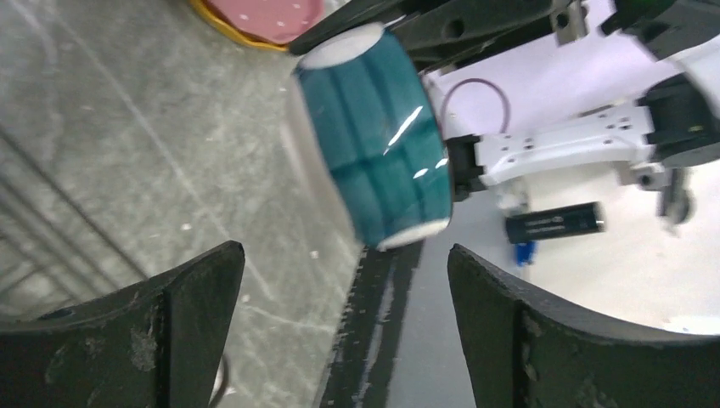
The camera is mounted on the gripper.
State the distance between the gripper fingertips and the yellow bowl located at (213, 20). Answer in mm. Digits only.

370

What left-right shift would put the TCP in line with the pink speckled plate located at (273, 20) (mm)? Digits only. Positive means left.

105

Does the extended centerline of the gripper come within 50mm of the blue mug located at (366, 150)? (Y/N)

Y

Tell me the along-axis distance from the gripper's tips to the pink speckled plate located at (273, 20). Answer in mm. Digits only.

388

